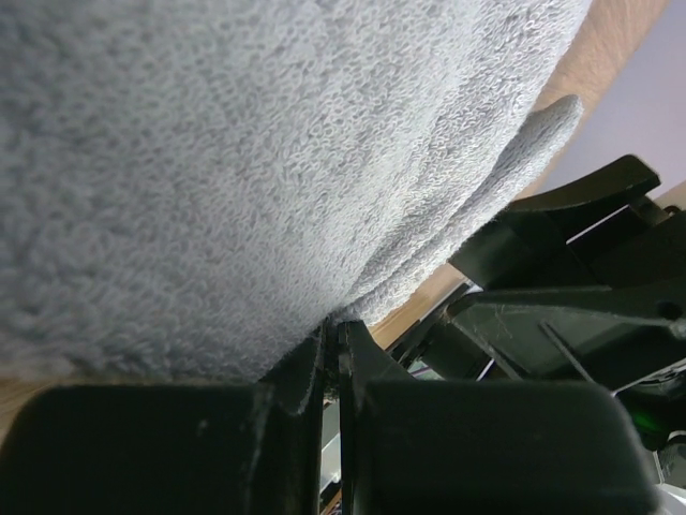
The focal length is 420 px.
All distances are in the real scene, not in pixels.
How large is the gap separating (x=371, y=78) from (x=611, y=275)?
0.566ft

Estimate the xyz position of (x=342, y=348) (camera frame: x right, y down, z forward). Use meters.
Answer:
(0.000, 0.022, 0.103)

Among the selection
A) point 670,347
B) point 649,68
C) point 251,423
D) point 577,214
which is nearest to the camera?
point 251,423

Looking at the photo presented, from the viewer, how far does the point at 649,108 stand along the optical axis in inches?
22.00

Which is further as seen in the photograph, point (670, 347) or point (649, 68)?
point (649, 68)

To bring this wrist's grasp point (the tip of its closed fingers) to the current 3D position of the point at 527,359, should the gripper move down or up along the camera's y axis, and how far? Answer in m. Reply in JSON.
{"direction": "down", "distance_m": 0.026}

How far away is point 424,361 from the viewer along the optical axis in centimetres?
47.1

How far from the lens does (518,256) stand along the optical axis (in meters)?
0.222

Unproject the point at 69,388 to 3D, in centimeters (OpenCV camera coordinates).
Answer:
(-2.2, 1.0, 3.3)

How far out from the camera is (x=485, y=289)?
238mm

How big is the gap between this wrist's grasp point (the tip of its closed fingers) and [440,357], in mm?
344

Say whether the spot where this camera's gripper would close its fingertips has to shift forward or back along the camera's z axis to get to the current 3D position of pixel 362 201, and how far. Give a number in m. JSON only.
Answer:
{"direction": "back", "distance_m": 0.027}

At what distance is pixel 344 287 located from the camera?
138 millimetres

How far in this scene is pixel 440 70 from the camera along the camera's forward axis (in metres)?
0.112

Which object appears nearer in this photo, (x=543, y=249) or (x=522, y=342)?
(x=522, y=342)

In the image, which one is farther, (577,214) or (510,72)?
(577,214)

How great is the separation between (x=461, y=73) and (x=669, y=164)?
0.611 m

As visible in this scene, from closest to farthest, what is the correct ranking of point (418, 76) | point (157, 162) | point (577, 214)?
1. point (157, 162)
2. point (418, 76)
3. point (577, 214)

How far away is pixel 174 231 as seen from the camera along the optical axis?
0.253ft

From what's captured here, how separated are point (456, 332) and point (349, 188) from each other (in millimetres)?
381

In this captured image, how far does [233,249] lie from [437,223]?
0.080 metres

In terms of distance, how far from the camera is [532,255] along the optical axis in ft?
0.731

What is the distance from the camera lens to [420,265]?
0.156 metres

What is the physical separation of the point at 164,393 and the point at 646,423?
0.323m

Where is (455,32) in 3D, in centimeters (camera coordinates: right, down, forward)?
(2.8, -5.7, 10.6)

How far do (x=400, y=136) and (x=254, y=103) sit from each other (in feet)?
0.171

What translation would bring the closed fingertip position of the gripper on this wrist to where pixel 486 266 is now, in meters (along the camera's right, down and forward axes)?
(0.079, -0.015, 0.074)
